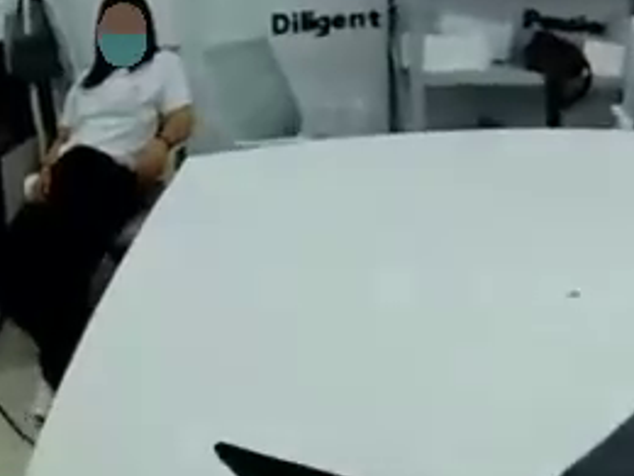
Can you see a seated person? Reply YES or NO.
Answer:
YES
